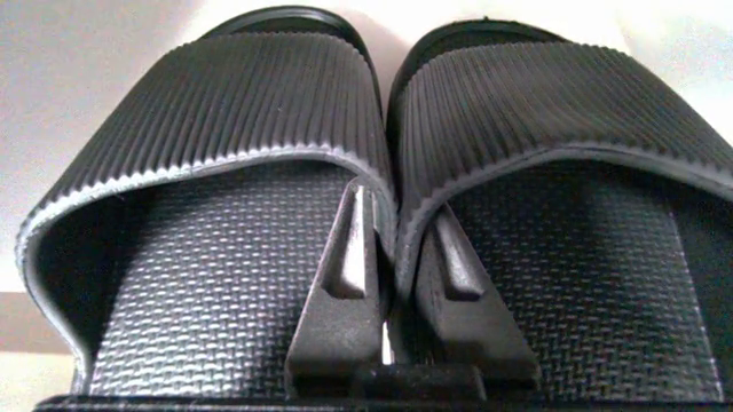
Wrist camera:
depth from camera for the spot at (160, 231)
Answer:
5.1 inches
